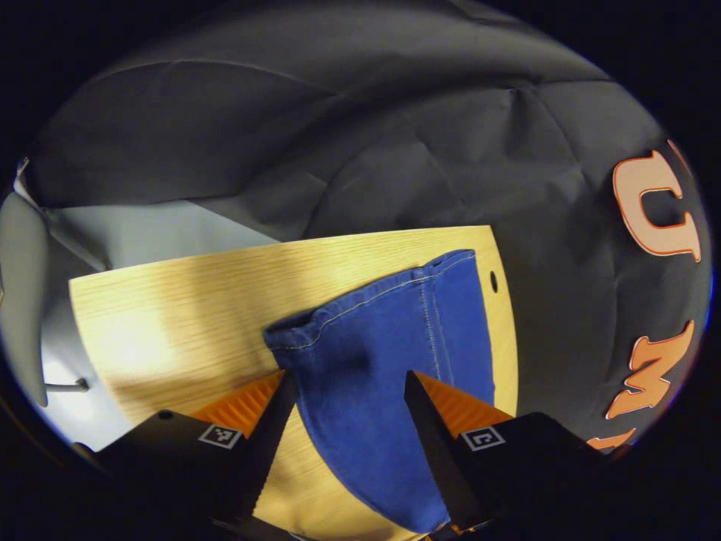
How far is the cuffs @ (377, 291) to the spot at (375, 377) (inches)? Number only. 3.4
Please identify which of the cuffs @ (377, 291) and the spot at (282, 351) is nearest the camera. spot at (282, 351)
Does the spot at (375, 377) fall at a range of less than 5 in from the camera? No
Could you tell me how far apart the spot at (553, 318) and the spot at (395, 391) really are (inches)? Number only. 23.9
